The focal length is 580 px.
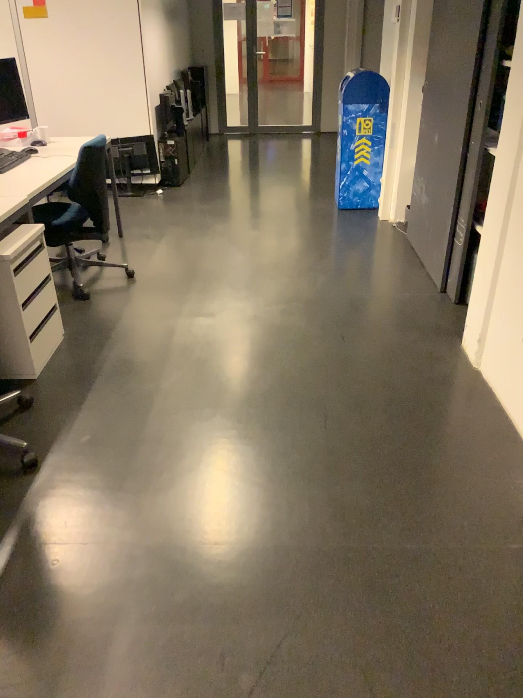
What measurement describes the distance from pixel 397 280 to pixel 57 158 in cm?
226

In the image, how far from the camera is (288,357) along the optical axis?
9.39 feet

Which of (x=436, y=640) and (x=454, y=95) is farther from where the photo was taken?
(x=454, y=95)

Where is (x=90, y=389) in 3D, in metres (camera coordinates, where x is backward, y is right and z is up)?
(-2.62, -0.77, -0.22)

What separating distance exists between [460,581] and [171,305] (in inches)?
87.4

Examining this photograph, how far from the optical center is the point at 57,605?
5.41ft

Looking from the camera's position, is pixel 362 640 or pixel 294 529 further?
pixel 294 529

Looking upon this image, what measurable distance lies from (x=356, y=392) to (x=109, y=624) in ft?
4.61

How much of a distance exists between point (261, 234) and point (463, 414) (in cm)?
247

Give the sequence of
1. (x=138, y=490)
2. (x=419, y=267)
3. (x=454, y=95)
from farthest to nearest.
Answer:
(x=419, y=267), (x=454, y=95), (x=138, y=490)

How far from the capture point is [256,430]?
7.71 ft

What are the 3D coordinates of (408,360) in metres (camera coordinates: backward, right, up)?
(-2.82, 0.72, -0.09)

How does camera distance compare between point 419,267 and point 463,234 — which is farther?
point 419,267

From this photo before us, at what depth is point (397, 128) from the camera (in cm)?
441

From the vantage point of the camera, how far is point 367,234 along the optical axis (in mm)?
4445

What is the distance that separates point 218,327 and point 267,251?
1192 mm

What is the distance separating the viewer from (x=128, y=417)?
8.00 ft

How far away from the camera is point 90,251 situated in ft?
13.3

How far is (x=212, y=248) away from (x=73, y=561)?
9.17 feet

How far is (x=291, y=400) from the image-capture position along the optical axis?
253cm

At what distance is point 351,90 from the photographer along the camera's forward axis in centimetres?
472

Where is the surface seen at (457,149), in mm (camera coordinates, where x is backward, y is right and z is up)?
(-3244, 1104, 1070)

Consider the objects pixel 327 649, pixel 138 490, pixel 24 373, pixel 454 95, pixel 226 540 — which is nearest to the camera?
pixel 327 649
